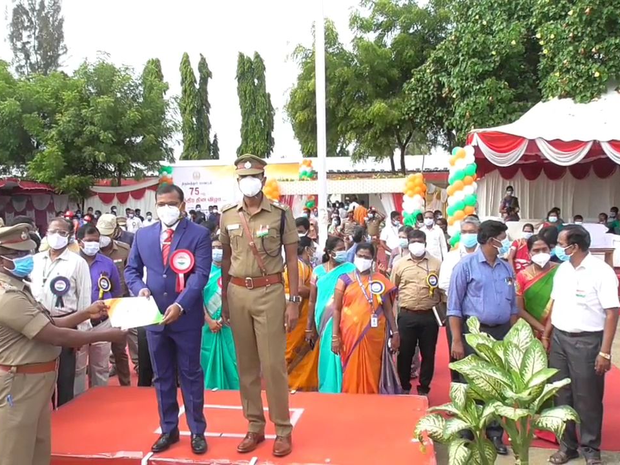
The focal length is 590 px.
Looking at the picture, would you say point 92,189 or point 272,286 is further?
point 92,189

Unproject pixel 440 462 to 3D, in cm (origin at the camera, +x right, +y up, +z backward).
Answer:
(97, -172, -441)

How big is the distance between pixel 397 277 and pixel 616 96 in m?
10.8

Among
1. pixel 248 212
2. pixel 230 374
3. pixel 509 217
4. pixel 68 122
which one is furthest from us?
pixel 68 122

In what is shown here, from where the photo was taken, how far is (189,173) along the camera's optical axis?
2247 cm

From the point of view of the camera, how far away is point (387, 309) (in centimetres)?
493

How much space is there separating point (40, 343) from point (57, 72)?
20.4 m

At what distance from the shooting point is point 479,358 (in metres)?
3.52

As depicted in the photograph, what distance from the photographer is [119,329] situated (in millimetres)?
3085

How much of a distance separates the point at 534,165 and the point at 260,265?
554 inches

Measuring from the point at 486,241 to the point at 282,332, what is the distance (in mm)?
1832

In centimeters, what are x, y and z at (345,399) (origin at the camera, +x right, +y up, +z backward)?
(29, -134, -472)

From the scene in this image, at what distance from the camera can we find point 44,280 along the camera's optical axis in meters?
4.70

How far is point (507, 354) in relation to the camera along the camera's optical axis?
3.43m

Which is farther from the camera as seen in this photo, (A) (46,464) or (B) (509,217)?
(B) (509,217)

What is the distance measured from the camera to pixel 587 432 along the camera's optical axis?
164 inches

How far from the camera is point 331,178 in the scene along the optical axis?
21.2 metres

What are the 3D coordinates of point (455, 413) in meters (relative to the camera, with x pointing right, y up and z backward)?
(0.84, -1.04, -3.39)

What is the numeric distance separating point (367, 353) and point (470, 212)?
4917 millimetres

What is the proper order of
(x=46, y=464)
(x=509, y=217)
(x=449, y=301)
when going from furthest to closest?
(x=509, y=217)
(x=449, y=301)
(x=46, y=464)

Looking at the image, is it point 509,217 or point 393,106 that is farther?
point 393,106

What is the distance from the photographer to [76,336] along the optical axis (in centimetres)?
286

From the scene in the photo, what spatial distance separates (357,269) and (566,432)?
1968mm
